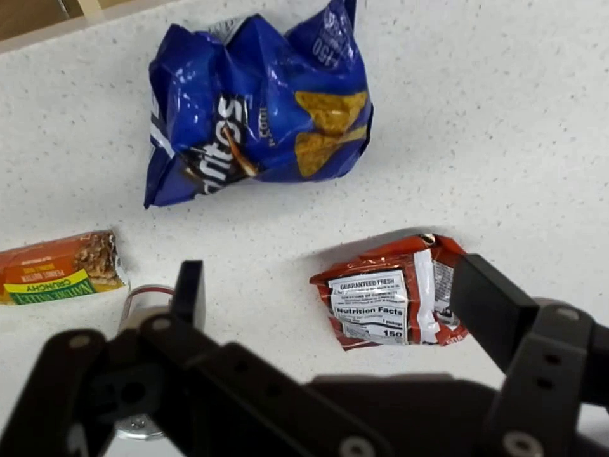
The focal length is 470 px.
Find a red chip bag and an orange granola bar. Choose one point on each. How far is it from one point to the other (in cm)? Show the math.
Red chip bag: at (370, 304), depth ≈ 32.8 cm
Orange granola bar: at (40, 270), depth ≈ 33.2 cm
Gap in the image plane ≈ 23.5 cm
Depth gap = 33.2 - 32.8 = 0.4 cm
Distance = √(gap in the image plane² + depth gap²) = √(23.5² + 0.4²) = 23.5 cm
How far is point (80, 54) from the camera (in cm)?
26.0
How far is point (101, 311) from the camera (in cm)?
40.3
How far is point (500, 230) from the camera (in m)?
0.34
